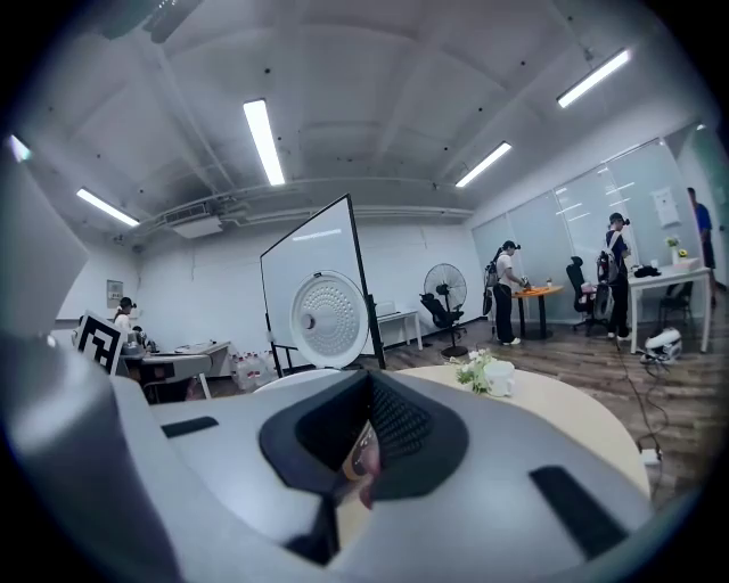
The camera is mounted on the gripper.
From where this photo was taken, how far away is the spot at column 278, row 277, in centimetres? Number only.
131.4
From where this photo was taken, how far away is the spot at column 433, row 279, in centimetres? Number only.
259.0
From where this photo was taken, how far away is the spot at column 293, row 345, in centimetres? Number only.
126.4
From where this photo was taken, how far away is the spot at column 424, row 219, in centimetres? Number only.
389.0
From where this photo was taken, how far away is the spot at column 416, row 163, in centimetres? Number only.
314.2
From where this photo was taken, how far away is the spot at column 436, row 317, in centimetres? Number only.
336.2
